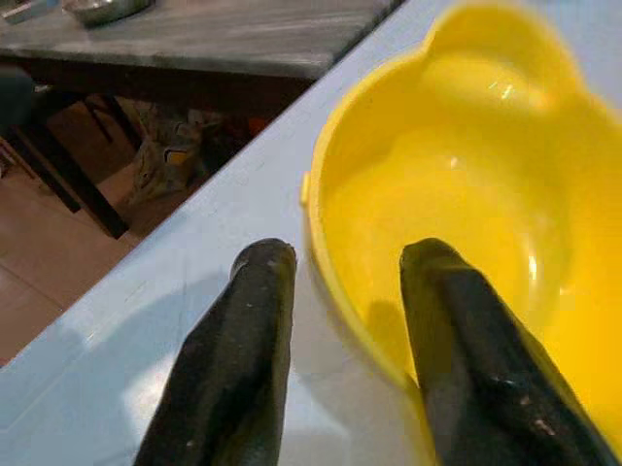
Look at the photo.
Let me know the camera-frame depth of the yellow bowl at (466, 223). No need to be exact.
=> 16 cm
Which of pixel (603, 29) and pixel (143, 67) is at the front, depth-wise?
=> pixel (603, 29)
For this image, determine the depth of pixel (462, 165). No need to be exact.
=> 16 cm
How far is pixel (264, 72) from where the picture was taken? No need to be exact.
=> 38 cm
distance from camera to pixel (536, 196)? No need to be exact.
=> 16 cm
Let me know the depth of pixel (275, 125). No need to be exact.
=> 27 cm
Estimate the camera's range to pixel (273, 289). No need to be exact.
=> 7 cm
